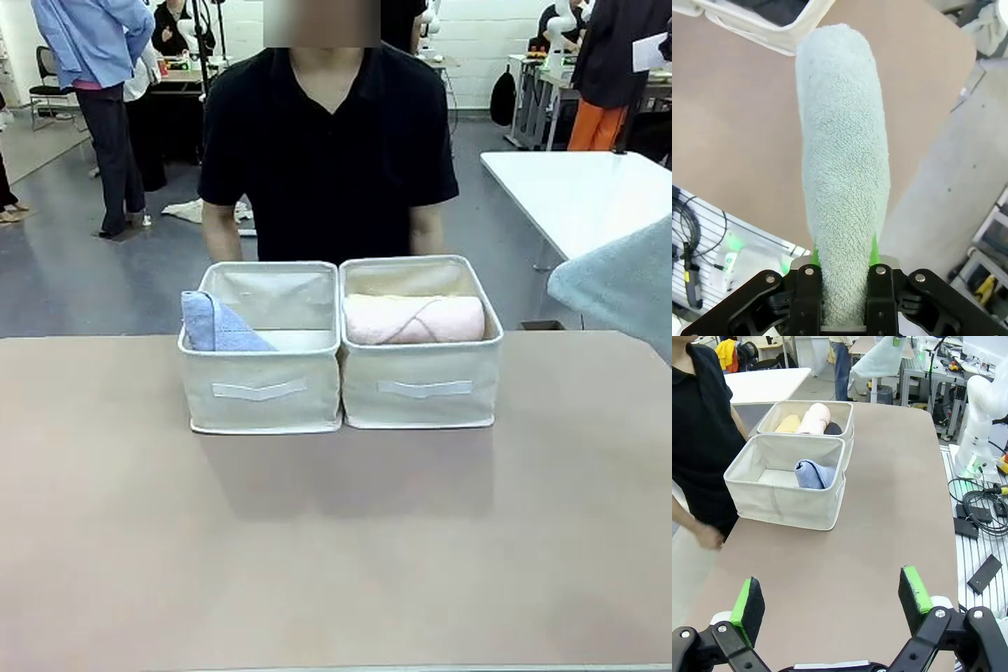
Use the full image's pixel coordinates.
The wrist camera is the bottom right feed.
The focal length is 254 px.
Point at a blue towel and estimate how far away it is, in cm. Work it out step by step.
Location: (813, 473)
Endpoints: (809, 488), (816, 464)
Span in the image = √((816 − 809)² + (488 − 464)²) = 25 px
Real span ≈ 5.8 cm
Distance from the camera = focal length × real span / span in the image = 254 × 5.8 / 25 = 58.9 cm
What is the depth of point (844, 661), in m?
0.43
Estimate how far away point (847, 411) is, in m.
0.84
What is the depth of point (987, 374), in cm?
166.6
